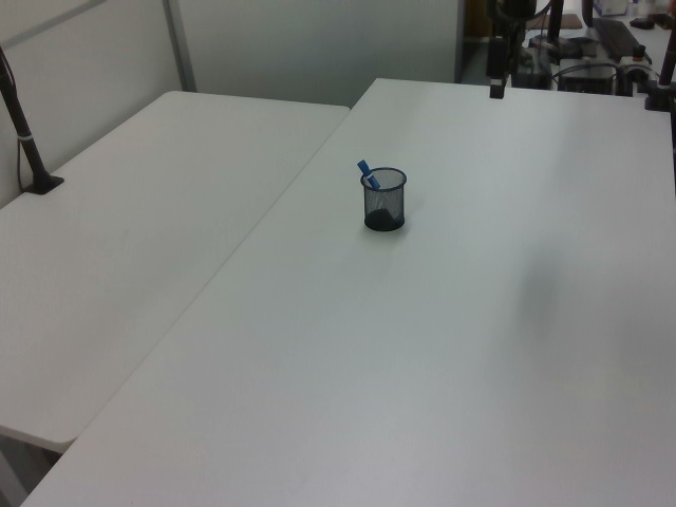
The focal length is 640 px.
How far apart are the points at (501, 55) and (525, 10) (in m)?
0.071
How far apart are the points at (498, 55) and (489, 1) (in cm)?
8.0
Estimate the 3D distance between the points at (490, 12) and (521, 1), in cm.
4.6
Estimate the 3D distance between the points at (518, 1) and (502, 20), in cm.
3.4
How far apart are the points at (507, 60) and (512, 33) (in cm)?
4.0
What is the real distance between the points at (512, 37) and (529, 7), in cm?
5.0
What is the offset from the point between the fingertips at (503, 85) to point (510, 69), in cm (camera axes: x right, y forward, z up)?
1.8, 2.4, 3.2
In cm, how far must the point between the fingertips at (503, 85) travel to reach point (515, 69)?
4.5
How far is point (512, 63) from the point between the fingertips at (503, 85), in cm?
4.7
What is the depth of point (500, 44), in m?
0.933
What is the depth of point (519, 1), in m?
0.919
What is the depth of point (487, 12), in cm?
95.5
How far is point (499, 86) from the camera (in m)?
0.985
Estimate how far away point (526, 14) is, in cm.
93.4
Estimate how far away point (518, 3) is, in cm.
92.1
